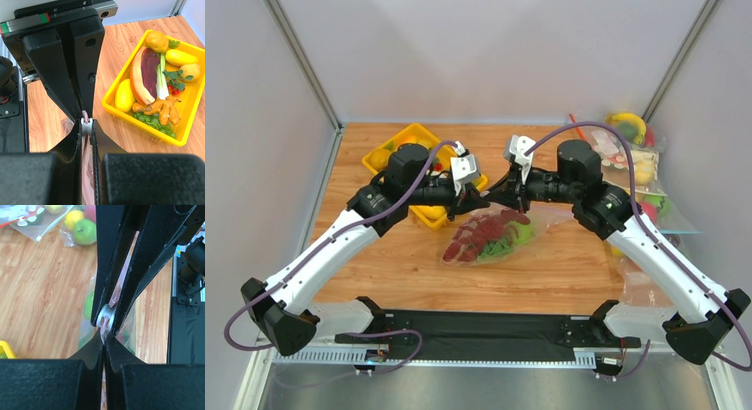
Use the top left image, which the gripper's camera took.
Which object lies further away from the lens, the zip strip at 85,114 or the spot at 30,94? I think the spot at 30,94.
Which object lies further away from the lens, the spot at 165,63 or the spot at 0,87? I think the spot at 165,63.
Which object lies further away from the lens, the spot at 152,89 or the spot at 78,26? I think the spot at 152,89.
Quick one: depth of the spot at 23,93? 543 millimetres from the camera.
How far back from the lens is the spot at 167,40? Depth: 594 millimetres.
